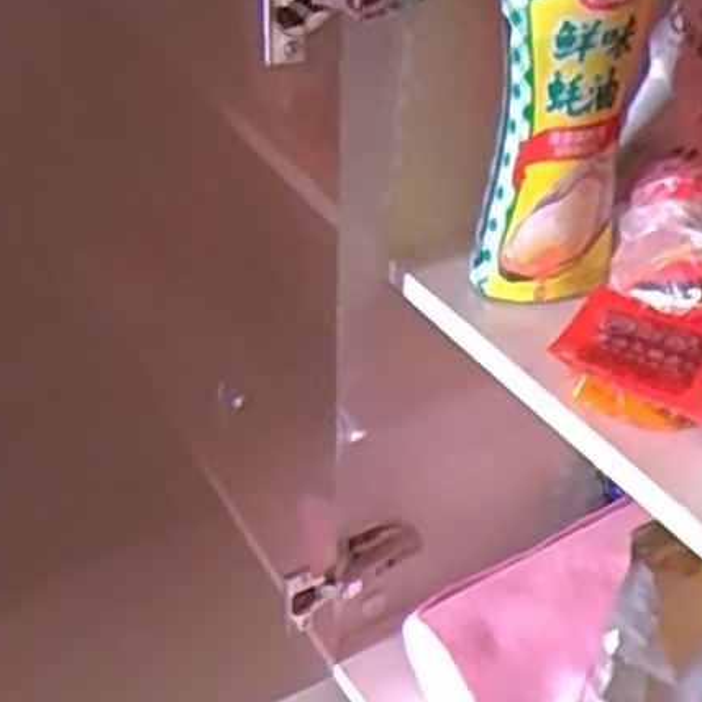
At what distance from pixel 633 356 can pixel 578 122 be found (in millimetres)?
130

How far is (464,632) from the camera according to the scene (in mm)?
776

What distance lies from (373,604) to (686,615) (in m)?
0.27

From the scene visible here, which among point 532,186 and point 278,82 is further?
point 278,82

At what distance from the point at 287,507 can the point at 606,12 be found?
1.995ft

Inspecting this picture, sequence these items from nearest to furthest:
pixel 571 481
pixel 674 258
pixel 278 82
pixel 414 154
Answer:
pixel 674 258 < pixel 414 154 < pixel 278 82 < pixel 571 481

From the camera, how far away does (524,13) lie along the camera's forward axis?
1.771 ft

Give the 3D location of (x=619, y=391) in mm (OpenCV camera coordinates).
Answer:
(133, 20, 531)

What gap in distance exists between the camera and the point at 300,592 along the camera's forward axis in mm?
773

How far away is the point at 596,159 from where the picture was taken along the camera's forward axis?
0.59 metres

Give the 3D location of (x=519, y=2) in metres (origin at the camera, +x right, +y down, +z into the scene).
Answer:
(0.083, -0.171, 0.537)

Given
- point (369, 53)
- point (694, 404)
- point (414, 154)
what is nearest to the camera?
point (694, 404)

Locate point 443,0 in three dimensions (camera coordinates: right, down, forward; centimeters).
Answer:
(5.3, -19.8, 61.8)

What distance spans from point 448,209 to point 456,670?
0.33m

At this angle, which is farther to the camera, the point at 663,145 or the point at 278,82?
the point at 278,82

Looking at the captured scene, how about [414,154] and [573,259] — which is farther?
[414,154]

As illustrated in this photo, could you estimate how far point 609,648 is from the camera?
68.5cm

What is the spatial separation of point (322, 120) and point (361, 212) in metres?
0.12

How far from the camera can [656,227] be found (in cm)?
59.6

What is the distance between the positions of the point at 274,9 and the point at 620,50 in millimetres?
175

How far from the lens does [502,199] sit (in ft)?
1.97

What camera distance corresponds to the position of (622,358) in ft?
1.80

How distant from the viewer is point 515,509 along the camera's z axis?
0.99m
